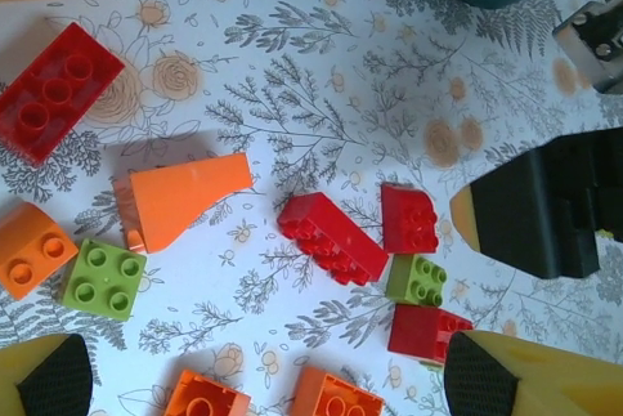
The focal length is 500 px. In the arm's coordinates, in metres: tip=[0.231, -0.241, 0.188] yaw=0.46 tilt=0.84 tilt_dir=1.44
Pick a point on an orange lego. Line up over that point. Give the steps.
Orange lego: pixel (26, 247)
Where the gripper would land: (82, 315)
Gap right in the picture ≈ -0.026 m
Gap up in the picture ≈ 0.029 m
Picture right, in the arm's axes = (cos(yaw), sin(yaw)) = (cos(0.46), sin(0.46)) = (0.896, 0.444)
Picture up, in the arm's axes = (-sin(yaw), cos(yaw)) = (-0.444, 0.896)
Move = gap right × picture right + gap up × picture up = -0.026 × (0.896, 0.444) + 0.029 × (-0.444, 0.896) = (-0.036, 0.014) m
New position = tip + move = (0.231, -0.241) + (-0.036, 0.014) = (0.195, -0.227) m
Distance to move = √((-0.036)² + 0.014²) = 0.039 m
Lined up before the move (within 0.02 m)? 0.039 ≥ 0.02, so no
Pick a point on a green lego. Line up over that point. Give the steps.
Green lego: pixel (106, 274)
Where the gripper would land: (82, 315)
Gap right in the picture ≈ 0.010 m
Gap up in the picture ≈ 0.017 m
Picture right, in the arm's axes = (cos(yaw), sin(yaw)) = (cos(0.46), sin(0.46)) = (0.896, 0.444)
Picture up, in the arm's axes = (-sin(yaw), cos(yaw)) = (-0.444, 0.896)
Move = gap right × picture right + gap up × picture up = 0.010 × (0.896, 0.444) + 0.017 × (-0.444, 0.896) = (0.001, 0.020) m
New position = tip + move = (0.231, -0.241) + (0.001, 0.020) = (0.232, -0.221) m
Distance to move = √(0.001² + 0.020²) = 0.02002 m
Lined up before the move (within 0.02 m)? 0.02002 ≥ 0.02, so no
